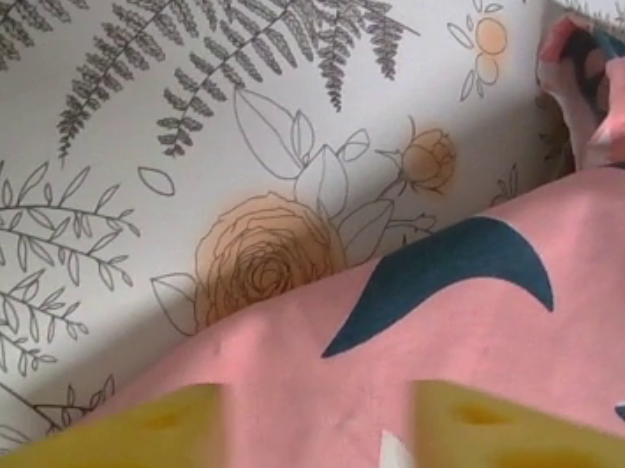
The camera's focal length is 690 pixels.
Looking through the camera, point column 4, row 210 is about 12.9 cm away.
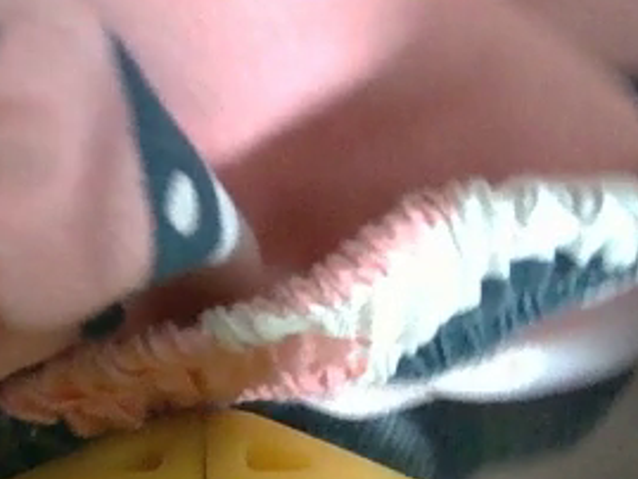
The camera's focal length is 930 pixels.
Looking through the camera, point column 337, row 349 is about 9.2 cm away.
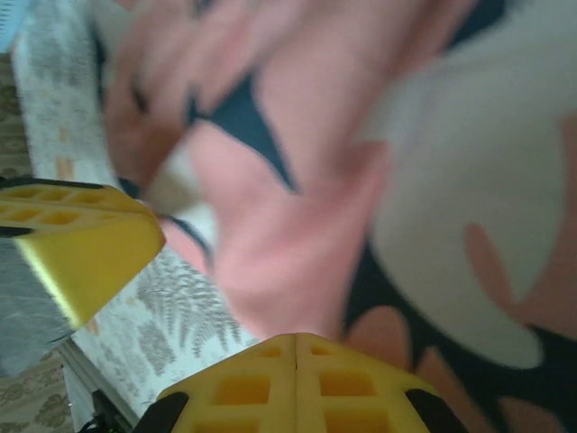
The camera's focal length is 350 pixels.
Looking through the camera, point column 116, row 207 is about 12.9 cm away.
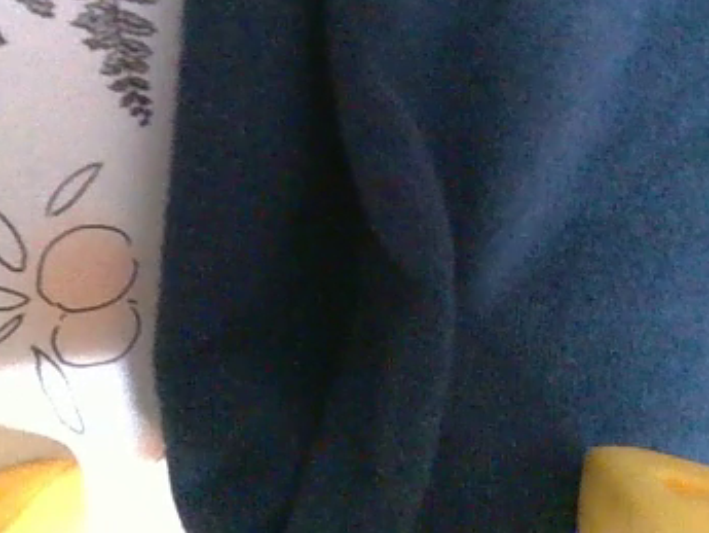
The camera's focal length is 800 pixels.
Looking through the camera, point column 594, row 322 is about 11.0 cm away.
